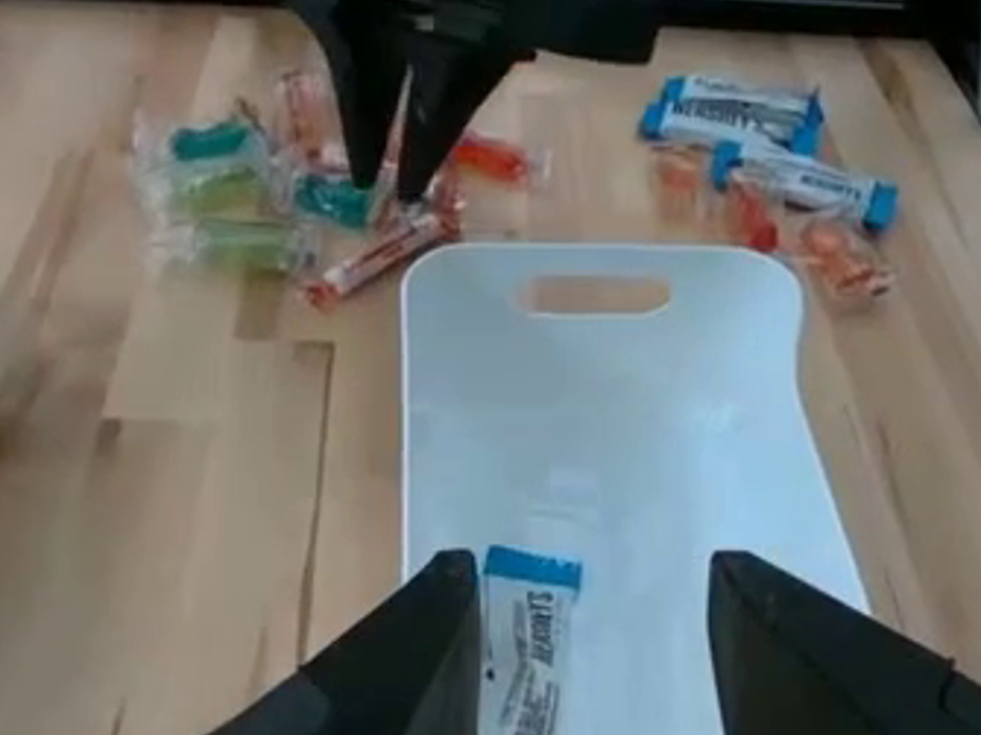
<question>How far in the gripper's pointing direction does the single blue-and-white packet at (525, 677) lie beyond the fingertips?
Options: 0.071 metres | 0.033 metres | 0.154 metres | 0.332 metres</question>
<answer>0.154 metres</answer>
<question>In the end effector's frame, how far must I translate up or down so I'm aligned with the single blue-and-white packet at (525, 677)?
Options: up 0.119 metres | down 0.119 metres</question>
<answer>down 0.119 metres</answer>
